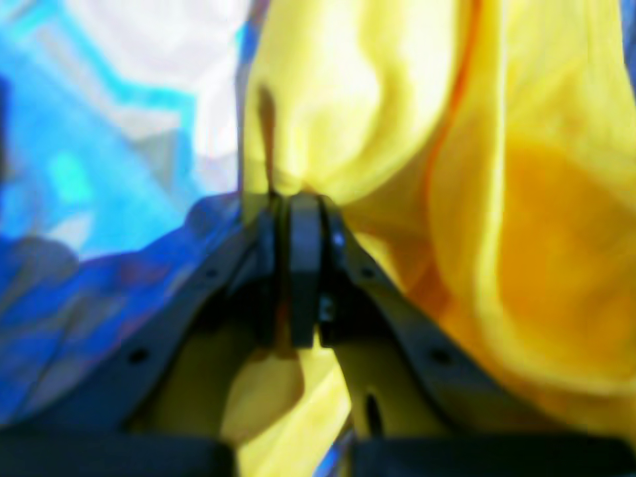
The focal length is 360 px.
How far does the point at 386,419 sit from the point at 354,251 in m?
0.039

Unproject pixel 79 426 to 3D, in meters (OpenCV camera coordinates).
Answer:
(-0.033, 0.026, 0.048)

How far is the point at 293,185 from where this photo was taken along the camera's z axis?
4.54 inches

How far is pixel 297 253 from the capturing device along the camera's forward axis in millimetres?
93

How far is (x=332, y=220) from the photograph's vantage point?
0.332 ft

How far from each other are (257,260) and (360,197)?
0.059 m

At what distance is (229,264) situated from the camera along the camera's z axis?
8.6 cm

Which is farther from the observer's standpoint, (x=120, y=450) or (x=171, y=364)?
(x=171, y=364)

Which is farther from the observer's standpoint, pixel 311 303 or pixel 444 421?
pixel 311 303

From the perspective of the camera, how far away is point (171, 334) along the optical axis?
65 mm

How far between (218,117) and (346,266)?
0.176 ft

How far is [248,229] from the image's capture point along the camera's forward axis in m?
0.100

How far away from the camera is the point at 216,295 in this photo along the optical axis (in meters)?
0.076

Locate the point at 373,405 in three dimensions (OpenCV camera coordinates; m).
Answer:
(0.012, 0.037, 0.080)

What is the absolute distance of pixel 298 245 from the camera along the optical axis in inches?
3.69

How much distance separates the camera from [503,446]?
0.042 m

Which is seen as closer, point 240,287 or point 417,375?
point 417,375

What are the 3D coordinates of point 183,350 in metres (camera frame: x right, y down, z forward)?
(-0.024, 0.020, 0.064)

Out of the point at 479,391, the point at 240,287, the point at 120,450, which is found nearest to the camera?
the point at 120,450

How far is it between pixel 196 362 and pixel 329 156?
8.1cm

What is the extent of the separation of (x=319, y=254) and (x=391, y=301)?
0.085 feet

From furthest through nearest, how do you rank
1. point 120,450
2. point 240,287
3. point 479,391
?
point 240,287 > point 479,391 > point 120,450

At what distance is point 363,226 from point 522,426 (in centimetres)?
9.7
